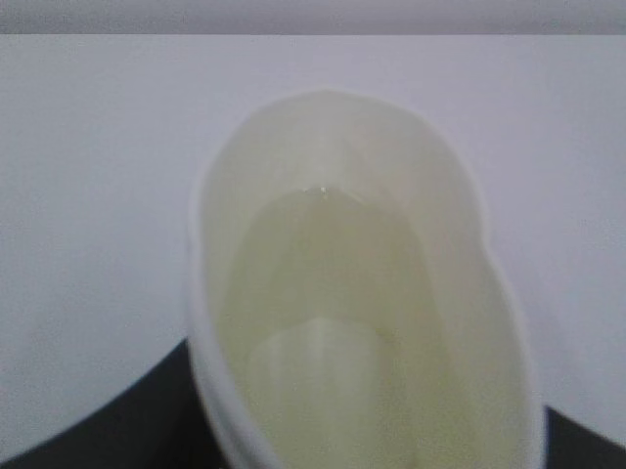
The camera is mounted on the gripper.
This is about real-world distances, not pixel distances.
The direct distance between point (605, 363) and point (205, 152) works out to 20.3 centimetres.
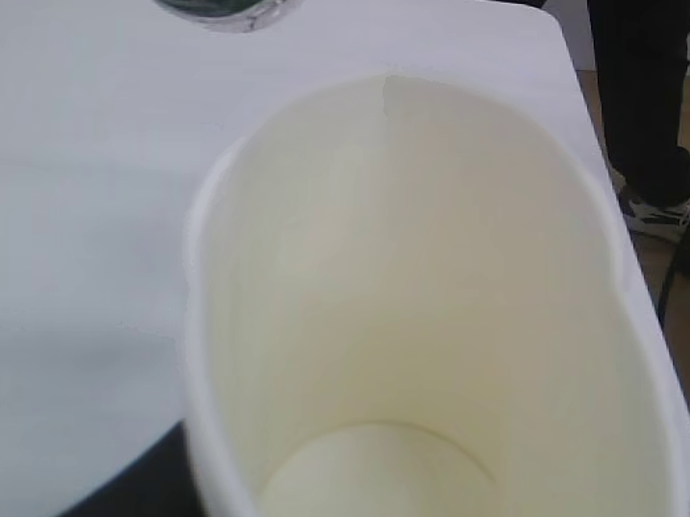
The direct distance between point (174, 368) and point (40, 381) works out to 4.1 centimetres.
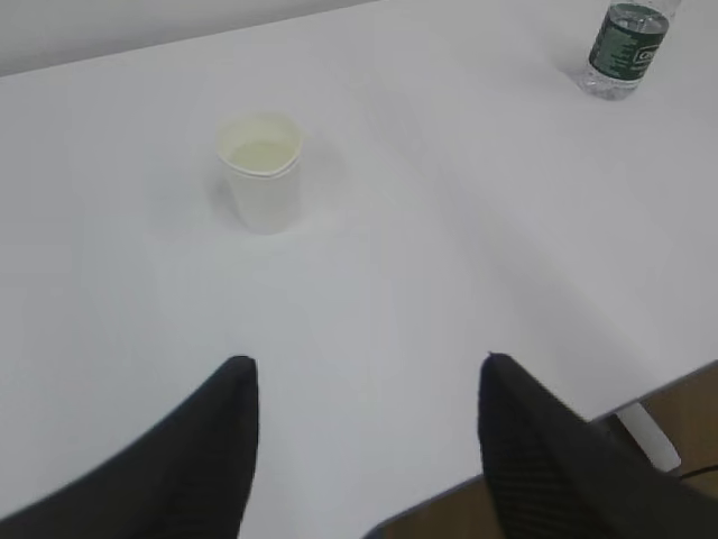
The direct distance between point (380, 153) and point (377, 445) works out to 28.4 centimetres.
